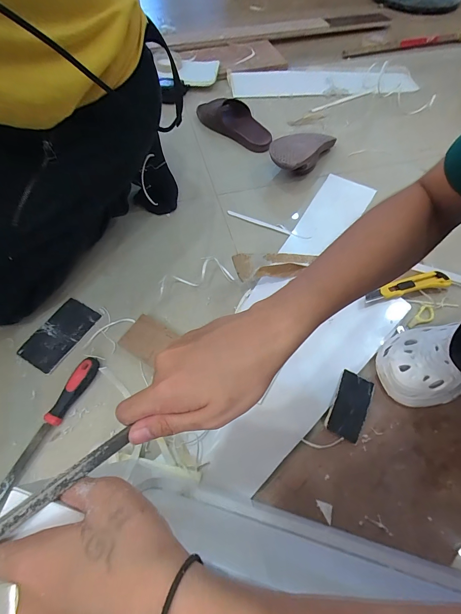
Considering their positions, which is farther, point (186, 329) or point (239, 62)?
point (239, 62)

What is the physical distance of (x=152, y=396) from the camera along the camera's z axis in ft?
0.68

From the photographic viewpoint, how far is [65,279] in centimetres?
56.6

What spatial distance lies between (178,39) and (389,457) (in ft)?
5.02

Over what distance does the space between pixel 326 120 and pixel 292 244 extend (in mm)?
479

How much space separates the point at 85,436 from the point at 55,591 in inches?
12.90

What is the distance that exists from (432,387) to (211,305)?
37.0 centimetres

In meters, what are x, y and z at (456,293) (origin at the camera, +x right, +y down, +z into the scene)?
(0.421, -0.026, 0.564)

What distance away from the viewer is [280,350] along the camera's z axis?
0.720ft

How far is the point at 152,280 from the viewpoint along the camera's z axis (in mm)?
593

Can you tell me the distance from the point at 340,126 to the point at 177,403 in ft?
2.95

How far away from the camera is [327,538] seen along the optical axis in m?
0.35

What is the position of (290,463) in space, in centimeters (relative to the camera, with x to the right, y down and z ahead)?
(8.4, 22.0, 42.6)

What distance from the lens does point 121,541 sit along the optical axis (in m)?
0.15

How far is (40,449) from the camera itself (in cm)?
43.1

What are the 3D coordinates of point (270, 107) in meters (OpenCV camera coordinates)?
(0.119, -0.585, 0.890)

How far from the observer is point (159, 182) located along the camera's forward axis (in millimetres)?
596

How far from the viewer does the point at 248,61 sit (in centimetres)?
99.9

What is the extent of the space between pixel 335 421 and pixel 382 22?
1528mm

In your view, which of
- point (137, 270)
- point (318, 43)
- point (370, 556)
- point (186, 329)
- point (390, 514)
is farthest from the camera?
point (318, 43)

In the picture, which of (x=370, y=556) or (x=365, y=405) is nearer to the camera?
(x=370, y=556)

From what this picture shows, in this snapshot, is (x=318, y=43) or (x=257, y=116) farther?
(x=318, y=43)

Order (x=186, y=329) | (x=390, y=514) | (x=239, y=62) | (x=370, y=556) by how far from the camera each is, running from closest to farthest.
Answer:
(x=370, y=556), (x=390, y=514), (x=186, y=329), (x=239, y=62)
